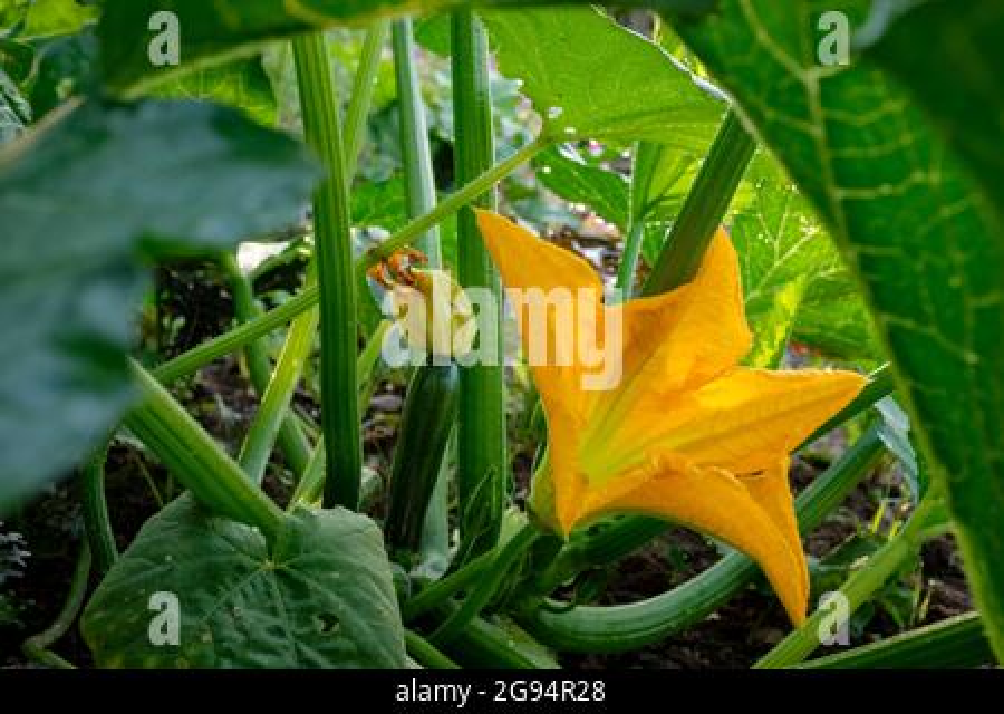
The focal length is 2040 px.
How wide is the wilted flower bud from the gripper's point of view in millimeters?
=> 33 mm.
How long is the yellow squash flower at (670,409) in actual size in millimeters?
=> 180 mm.
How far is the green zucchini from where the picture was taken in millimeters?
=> 929 mm.
